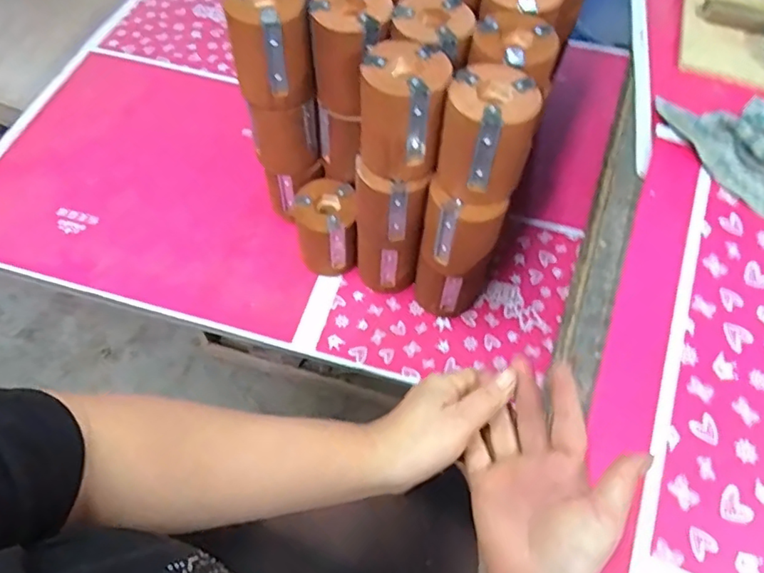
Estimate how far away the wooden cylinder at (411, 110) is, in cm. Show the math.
Edges: (413, 41), (386, 178)
Actual size ≈ 13.2 cm
Apparent size = √((413 - 386)² + (178 - 41)²) = 140 px
Focal length ≈ 570 px
Depth = focal length × actual size / apparent size = 570 × 13.2 / 140 = 53.7 cm
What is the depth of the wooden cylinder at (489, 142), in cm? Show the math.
Edges: (502, 64), (466, 202)
Actual size ≈ 13.1 cm
Apparent size = √((502 - 466)² + (202 - 64)²) = 143 px
Depth = focal length × actual size / apparent size = 570 × 13.1 / 143 = 52.2 cm
